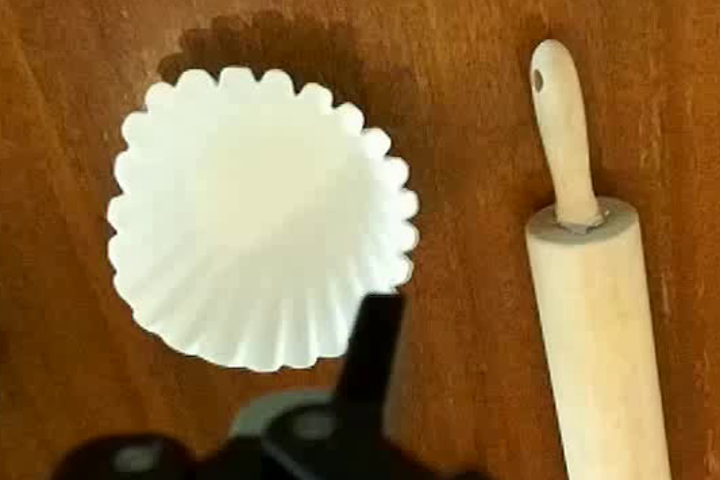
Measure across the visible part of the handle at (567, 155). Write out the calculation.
True span ≈ 9.6 cm
Edges: (547, 39), (580, 230)
Span in pixels = √((580 - 547)² + (230 - 39)²) = 194 px
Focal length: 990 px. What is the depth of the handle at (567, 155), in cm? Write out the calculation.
Depth = focal length · true span / span in pixels = 990 · 9.6 / 194 = 49.0 cm
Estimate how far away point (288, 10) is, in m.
0.471
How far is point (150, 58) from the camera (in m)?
0.473
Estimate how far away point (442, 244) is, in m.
0.529
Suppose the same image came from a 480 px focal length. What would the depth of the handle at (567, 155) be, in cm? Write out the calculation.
Depth = focal length · true span / span in pixels = 480 · 9.6 / 194 = 23.8 cm
